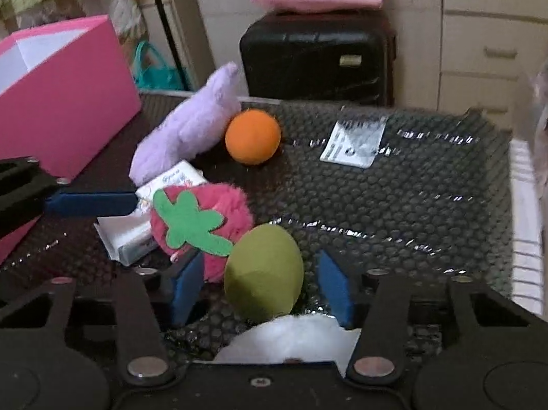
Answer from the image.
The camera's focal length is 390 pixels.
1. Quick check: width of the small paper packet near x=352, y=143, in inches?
1.5 in
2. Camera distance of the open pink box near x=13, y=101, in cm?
25.4 cm
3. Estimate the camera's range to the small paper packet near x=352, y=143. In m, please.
0.285 m
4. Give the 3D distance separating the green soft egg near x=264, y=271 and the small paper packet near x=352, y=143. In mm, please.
146 mm
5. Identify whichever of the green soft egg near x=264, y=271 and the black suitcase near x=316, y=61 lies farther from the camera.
the black suitcase
